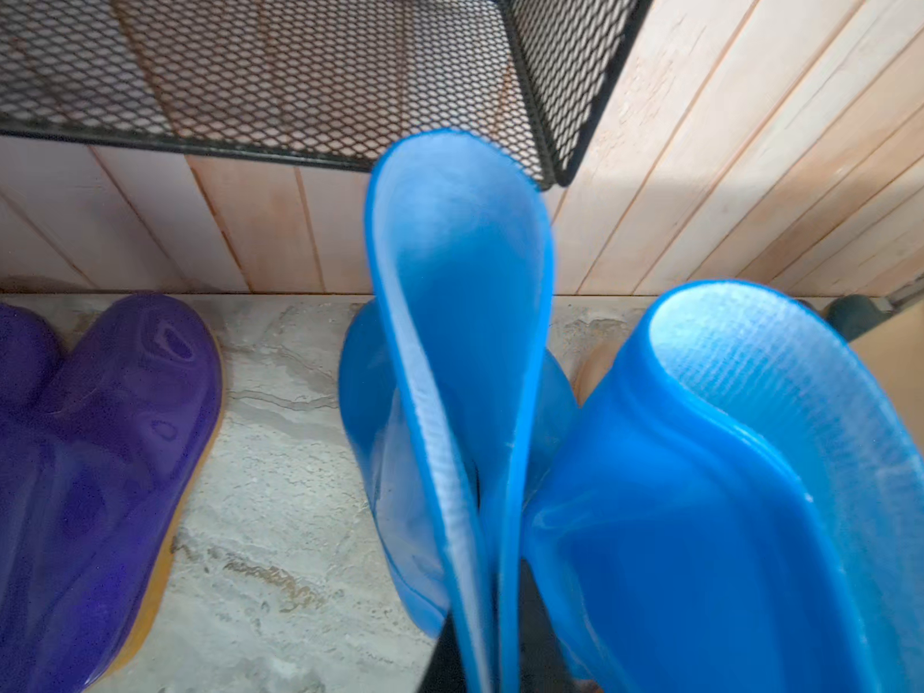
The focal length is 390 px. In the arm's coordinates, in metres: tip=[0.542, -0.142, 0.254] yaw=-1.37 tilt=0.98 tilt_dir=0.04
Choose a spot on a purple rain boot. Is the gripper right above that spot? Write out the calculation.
Purple rain boot: pixel (112, 436)
Going straight down, the gripper lands at: (427, 577)
Error right in the picture ~ -0.196 m
Error up in the picture ~ 0.070 m
Picture right, in the arm's axes = (cos(yaw), sin(yaw)) = (cos(-1.37), sin(-1.37)) = (0.199, -0.980)
Picture up, in the arm's axes = (-sin(yaw), cos(yaw)) = (0.980, 0.199)
Move = error right * picture right + error up * picture up = -0.196 * (0.199, -0.980) + 0.070 * (0.980, 0.199) = (0.030, 0.206) m
Goal = tip + move = (0.542, -0.142) + (0.030, 0.206) = (0.572, 0.064) m
Length of the move = sqrt(0.030**2 + 0.206**2) = 0.208 m
Lined up (within 0.02 m)? 0.208 >= 0.02, so no
